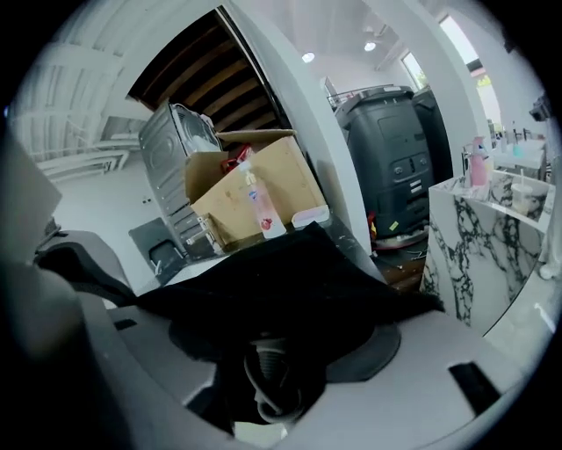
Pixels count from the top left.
### Which of these is closer to the viewer: the surface at (253, 121) or the surface at (392, 178)?
surface at (392, 178)

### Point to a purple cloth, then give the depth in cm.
no purple cloth in view

### Can the camera see the dark bin right now? True or false?
true

